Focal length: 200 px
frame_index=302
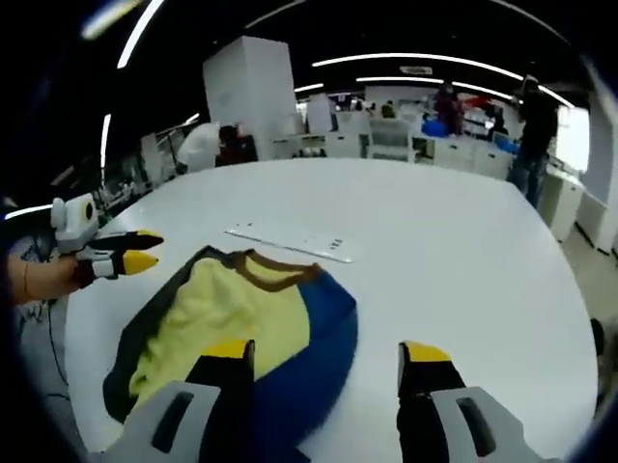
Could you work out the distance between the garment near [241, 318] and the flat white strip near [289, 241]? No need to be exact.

16 centimeters.

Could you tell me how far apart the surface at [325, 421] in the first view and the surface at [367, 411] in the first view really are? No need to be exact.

4 centimeters.

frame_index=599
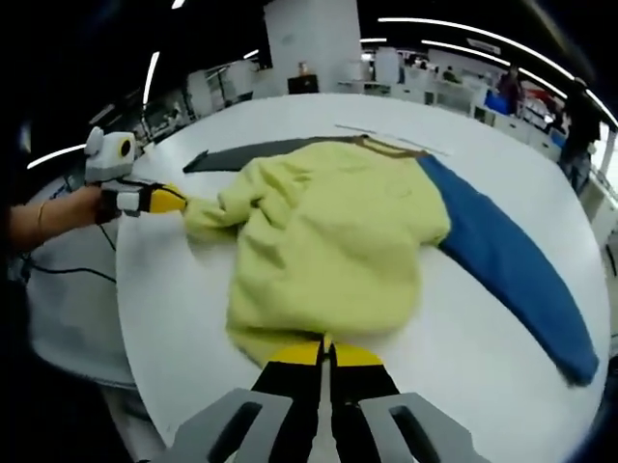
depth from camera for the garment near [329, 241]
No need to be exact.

15 centimeters.

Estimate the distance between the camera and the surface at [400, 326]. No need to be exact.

13 centimeters.

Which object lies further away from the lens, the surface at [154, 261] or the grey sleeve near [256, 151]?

The grey sleeve near [256, 151].

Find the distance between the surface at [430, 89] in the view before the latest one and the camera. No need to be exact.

388 centimeters.

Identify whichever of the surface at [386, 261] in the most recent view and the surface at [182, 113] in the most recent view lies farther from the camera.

The surface at [182, 113] in the most recent view.

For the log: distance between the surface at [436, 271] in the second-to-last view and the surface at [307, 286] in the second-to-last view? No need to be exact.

17 centimeters.

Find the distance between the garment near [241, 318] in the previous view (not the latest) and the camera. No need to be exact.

22 centimeters.

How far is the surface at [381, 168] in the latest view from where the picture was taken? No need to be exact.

27 centimeters.

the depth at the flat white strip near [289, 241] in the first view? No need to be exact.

34 centimeters.

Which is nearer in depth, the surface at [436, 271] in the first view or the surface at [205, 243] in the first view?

The surface at [436, 271] in the first view.

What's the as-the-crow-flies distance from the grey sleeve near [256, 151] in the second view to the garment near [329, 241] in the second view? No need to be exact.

33 centimeters.

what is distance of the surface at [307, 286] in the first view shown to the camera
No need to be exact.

25 centimeters.

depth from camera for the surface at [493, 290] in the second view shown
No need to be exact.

13 centimeters.

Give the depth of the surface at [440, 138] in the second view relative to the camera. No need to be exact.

37 centimeters.

